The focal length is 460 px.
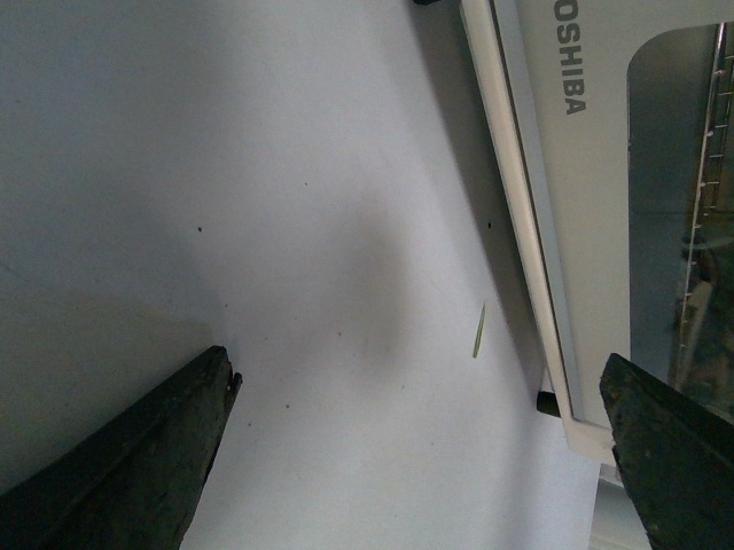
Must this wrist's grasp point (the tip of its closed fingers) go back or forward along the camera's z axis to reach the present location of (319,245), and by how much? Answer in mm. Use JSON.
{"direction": "forward", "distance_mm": 25}

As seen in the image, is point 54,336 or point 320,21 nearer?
point 54,336

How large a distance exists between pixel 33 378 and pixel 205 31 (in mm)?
73

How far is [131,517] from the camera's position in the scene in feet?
0.219

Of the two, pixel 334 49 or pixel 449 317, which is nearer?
pixel 334 49

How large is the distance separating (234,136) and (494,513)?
28.5cm

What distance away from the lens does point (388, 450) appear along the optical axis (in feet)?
0.554

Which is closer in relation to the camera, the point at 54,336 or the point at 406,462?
the point at 54,336

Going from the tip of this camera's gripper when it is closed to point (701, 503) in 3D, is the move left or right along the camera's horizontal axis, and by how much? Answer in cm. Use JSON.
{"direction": "right", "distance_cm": 4.3}

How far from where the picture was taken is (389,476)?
17.1 centimetres

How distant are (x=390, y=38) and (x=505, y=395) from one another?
224 millimetres

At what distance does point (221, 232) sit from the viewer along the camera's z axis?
0.100m

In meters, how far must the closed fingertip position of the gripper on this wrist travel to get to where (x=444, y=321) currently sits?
0.103

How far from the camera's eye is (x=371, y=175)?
14.6 centimetres

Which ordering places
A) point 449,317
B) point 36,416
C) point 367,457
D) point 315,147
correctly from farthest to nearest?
point 449,317 → point 367,457 → point 315,147 → point 36,416

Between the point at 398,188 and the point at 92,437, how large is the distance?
0.121 m

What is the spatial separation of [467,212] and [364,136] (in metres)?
0.089

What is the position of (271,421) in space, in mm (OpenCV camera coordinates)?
(-24, 35, 116)

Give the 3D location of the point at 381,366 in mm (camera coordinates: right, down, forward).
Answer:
(5, 29, 160)

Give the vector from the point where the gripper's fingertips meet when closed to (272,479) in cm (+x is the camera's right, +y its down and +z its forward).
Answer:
(-3.5, 3.3, 1.6)

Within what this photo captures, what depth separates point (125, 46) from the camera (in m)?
0.080

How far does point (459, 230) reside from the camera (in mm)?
210

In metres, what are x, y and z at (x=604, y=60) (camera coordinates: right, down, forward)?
(0.067, -0.062, 0.128)

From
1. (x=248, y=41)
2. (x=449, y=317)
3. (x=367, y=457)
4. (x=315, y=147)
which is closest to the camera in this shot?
(x=248, y=41)

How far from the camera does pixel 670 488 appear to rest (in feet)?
0.258

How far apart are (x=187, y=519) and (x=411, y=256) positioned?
11.5 centimetres

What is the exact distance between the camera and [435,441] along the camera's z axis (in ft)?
0.671
